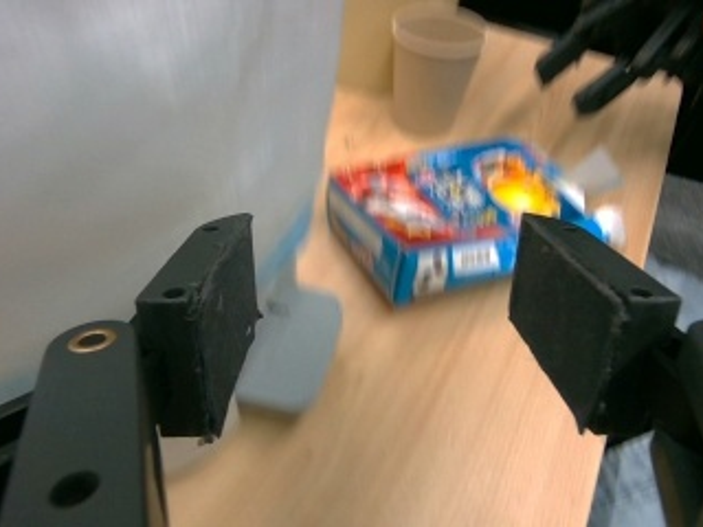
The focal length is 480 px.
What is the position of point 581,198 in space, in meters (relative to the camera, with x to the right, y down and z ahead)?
(0.162, -0.046, 0.334)

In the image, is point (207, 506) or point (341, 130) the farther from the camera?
point (341, 130)

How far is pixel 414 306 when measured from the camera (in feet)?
0.958

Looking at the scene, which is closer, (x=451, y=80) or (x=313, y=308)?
(x=313, y=308)

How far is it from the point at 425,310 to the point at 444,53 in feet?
0.623

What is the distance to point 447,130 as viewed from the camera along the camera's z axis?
16.09 inches

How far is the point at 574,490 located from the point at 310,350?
14.3 cm

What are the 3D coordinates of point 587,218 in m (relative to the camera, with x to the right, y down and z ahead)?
(0.158, -0.030, 0.317)

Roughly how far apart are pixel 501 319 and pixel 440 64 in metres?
0.194

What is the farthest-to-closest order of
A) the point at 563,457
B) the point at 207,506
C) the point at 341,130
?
the point at 341,130 → the point at 563,457 → the point at 207,506

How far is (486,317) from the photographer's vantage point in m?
0.290

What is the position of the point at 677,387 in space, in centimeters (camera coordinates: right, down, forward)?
(4.6, 1.8, 6.7)

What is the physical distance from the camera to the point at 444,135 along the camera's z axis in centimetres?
41.0

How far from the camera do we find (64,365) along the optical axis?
2.56 inches

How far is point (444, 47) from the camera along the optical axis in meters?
0.404

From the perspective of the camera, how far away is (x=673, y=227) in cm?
134.0

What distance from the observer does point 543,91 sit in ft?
1.550

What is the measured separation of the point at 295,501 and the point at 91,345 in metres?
0.176

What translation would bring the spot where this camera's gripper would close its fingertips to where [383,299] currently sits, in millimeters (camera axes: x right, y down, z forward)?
(9, 20, 183)

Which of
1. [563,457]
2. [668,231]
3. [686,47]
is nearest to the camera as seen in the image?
[563,457]

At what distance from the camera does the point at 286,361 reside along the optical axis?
0.230 metres

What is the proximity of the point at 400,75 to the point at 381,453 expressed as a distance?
11.21 inches

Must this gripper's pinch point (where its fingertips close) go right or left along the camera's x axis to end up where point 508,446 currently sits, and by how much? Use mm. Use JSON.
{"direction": "right", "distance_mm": 68}

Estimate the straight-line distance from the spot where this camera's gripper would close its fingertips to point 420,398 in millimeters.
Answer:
160

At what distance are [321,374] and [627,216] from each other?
0.272 m

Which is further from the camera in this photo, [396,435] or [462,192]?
[462,192]

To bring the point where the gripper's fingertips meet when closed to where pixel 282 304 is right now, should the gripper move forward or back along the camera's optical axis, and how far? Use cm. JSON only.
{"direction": "forward", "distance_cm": 13.9}
